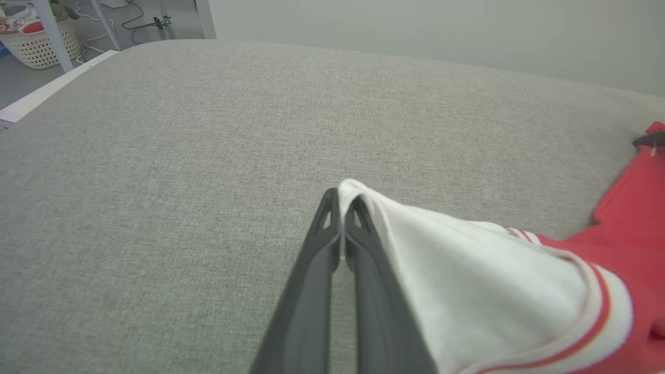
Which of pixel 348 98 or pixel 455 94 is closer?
pixel 348 98

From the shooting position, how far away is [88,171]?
174mm

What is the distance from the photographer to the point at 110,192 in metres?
0.164

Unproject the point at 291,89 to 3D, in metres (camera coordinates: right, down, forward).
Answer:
(-0.040, -0.088, 0.250)

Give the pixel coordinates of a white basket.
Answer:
[39,41]

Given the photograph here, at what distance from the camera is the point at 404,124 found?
0.225 meters

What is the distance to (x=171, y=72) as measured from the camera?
267 mm

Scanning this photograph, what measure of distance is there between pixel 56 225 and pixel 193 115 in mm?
120

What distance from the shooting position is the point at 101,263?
5.34 inches

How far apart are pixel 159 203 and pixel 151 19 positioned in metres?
1.570

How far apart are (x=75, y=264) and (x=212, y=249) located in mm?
76

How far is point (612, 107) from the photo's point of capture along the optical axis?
0.985 feet

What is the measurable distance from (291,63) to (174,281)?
250 millimetres

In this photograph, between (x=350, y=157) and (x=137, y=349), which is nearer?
(x=137, y=349)

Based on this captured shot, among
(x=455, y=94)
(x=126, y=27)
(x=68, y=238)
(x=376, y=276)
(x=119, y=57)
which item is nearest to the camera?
(x=376, y=276)

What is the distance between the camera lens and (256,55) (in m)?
0.302

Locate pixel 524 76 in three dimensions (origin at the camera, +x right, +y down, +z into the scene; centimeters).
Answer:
(26.4, -14.1, 33.8)

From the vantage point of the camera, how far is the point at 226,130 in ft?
0.677
